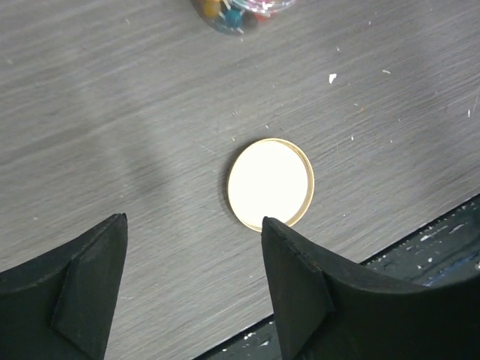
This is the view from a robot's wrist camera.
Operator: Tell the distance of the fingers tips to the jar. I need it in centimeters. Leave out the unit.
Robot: 18.8
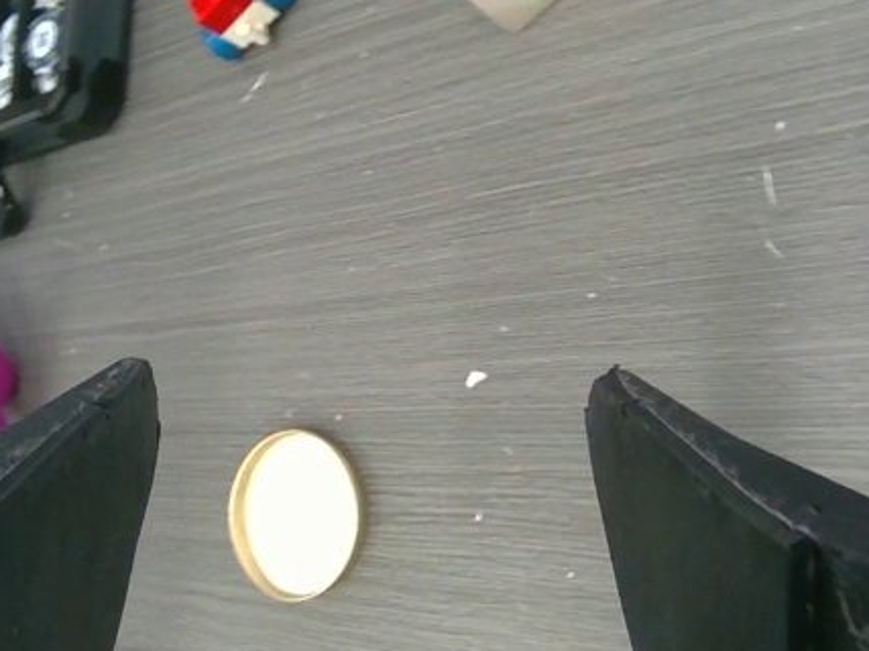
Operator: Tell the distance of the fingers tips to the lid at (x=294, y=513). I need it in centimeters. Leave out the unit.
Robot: 32.9
